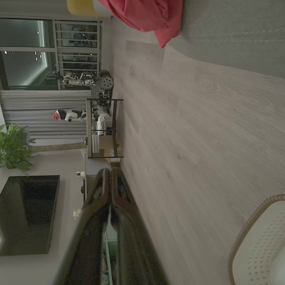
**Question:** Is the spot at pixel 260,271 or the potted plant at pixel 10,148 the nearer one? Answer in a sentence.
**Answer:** I'd say the spot at pixel 260,271.

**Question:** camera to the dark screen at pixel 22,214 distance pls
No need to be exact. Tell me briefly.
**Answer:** About 2.2 meters from the camera.

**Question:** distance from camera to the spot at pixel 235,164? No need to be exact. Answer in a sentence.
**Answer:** I'd estimate 0.7 meters.

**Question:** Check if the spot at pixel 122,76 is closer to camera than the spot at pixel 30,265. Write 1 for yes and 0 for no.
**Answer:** 0

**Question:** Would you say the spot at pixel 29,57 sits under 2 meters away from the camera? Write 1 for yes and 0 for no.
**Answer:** 0

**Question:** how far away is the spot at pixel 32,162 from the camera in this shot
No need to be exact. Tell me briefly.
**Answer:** Roughly 3.1 meters.

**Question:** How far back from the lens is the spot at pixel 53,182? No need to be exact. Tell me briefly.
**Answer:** About 2.7 meters.

